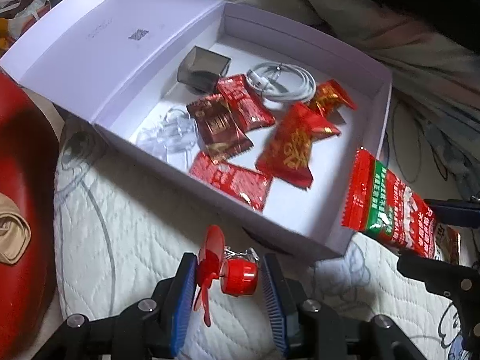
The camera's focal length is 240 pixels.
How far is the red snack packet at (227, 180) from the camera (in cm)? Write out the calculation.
Physical span ≈ 7.3 cm
Opposite edges: (191, 167), (267, 195)
Apparent span = sqrt((267 - 191)^2 + (195 - 167)^2) = 81 px
Distance = focal length * physical span / apparent span = 240 * 7.3 / 81 = 21.6 cm
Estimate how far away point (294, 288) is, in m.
0.090
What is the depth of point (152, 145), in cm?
22.5
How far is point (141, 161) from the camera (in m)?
0.198
